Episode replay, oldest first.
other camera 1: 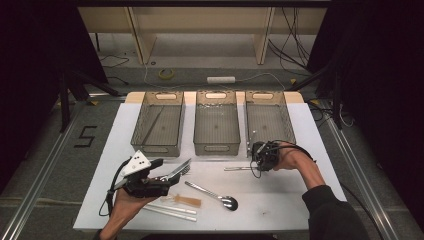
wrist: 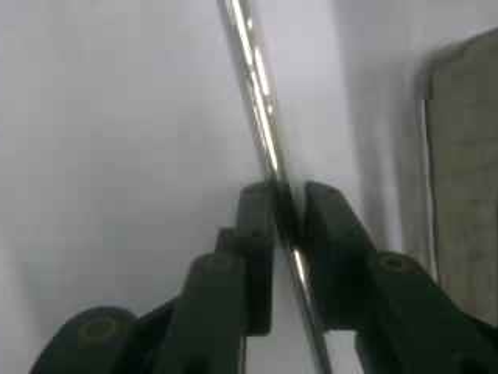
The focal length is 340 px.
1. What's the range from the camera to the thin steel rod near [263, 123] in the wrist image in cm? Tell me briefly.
The thin steel rod near [263, 123] in the wrist image sits about 10.3 cm away.
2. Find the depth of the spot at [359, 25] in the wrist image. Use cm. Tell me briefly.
About 9.9 cm from the camera.
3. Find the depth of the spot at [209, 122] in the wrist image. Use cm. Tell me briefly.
Looks like 10.2 cm.
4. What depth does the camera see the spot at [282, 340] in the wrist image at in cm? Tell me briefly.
Somewhere near 11.7 cm.
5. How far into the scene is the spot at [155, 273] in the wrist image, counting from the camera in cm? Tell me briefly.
Roughly 11.1 cm.
